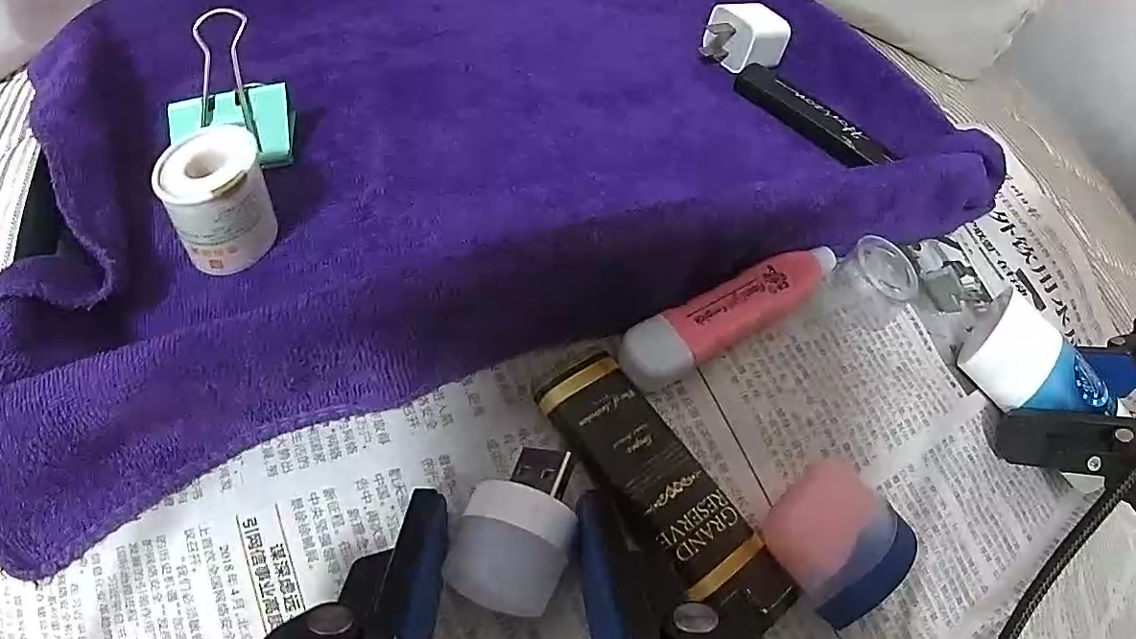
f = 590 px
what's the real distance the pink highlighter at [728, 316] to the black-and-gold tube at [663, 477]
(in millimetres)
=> 49 millimeters
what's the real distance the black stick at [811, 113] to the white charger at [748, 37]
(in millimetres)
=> 43 millimeters
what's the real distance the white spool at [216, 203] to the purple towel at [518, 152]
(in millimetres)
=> 97 millimeters
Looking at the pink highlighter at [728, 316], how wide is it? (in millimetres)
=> 16 millimeters
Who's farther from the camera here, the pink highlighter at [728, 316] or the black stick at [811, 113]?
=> the black stick
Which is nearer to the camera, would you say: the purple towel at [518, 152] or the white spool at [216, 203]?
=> the white spool
